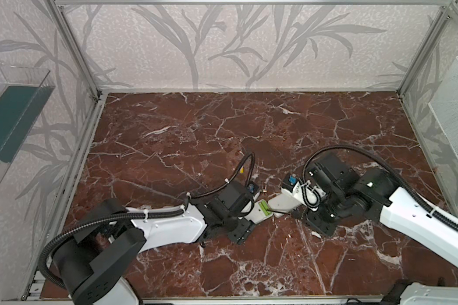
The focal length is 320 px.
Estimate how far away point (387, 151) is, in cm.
107.7
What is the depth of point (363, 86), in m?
1.298
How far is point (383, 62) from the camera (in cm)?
120.9
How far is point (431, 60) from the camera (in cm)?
112.5
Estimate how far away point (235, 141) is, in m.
1.104
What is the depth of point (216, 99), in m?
1.230
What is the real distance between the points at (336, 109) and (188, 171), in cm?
59.0
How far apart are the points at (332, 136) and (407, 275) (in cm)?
46.4
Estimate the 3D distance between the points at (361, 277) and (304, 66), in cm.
72.1
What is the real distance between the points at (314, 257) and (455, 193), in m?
0.517
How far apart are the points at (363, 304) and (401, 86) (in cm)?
83.0
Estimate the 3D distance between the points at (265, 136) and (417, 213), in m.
0.645
